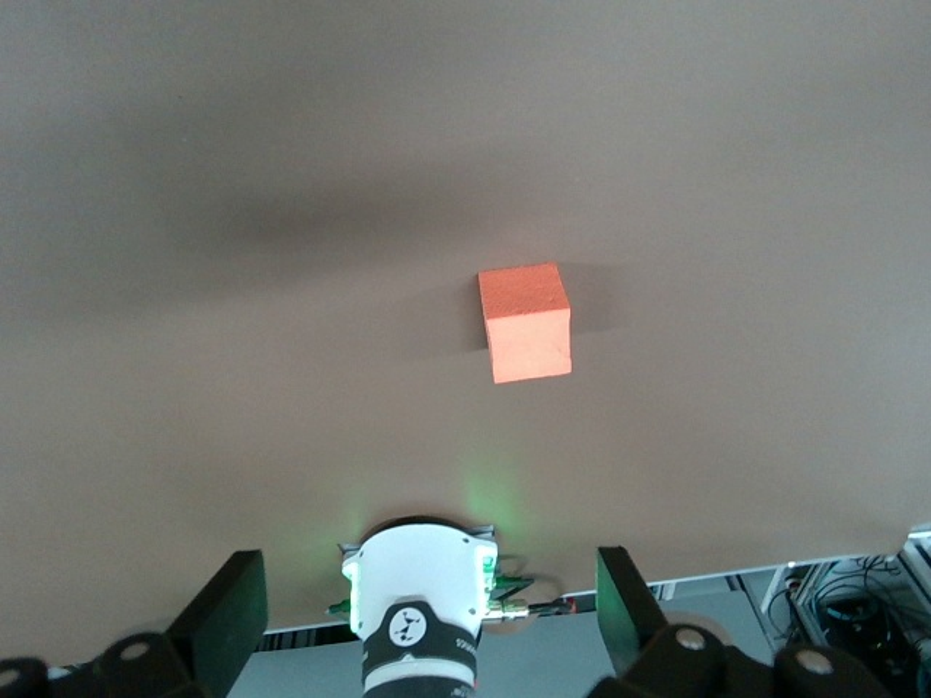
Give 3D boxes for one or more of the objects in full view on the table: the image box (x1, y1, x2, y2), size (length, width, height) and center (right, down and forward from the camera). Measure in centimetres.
1. orange cube: [479, 263, 572, 384], [6.3, 5.9, 5.7], [4.4, -2.2, 42.8] cm

